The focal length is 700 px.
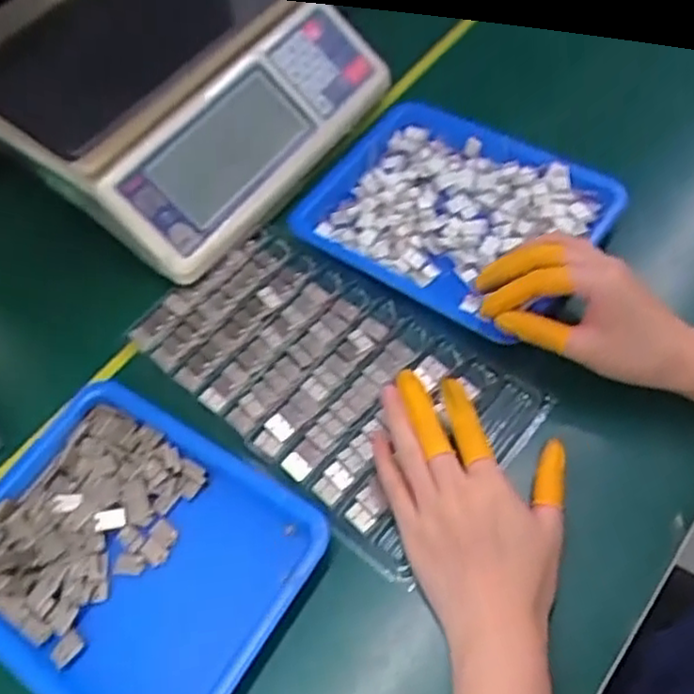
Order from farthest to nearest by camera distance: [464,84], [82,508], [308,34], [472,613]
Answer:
[464,84] > [308,34] > [82,508] > [472,613]

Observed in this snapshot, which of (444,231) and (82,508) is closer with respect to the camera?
(82,508)

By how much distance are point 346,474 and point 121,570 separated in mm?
157

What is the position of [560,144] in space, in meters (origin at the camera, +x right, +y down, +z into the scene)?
(0.309, -0.292, 1.016)

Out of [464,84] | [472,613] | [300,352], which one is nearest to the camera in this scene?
[472,613]

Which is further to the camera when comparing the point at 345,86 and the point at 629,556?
the point at 345,86

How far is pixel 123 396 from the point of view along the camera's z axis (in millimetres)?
499

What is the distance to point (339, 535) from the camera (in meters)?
0.445

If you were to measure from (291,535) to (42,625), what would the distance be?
0.530ft

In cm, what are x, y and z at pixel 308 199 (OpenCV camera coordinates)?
(-3.1, -11.9, 57.0)

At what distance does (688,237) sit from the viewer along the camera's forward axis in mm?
1256

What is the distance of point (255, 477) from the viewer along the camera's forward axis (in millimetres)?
461

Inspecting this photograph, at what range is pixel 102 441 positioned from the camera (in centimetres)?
49.2

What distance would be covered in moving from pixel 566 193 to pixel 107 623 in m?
0.443

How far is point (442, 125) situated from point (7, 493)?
0.440 metres

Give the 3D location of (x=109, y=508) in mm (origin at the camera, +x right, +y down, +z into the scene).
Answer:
(-159, 108, 471)

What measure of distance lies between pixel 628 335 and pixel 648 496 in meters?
0.100

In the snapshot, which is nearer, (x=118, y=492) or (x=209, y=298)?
(x=118, y=492)

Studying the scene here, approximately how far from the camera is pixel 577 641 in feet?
1.344

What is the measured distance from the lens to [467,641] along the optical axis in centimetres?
37.8

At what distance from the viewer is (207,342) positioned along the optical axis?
21.00 inches

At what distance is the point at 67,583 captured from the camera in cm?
44.7

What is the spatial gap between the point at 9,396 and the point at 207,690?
0.402 m
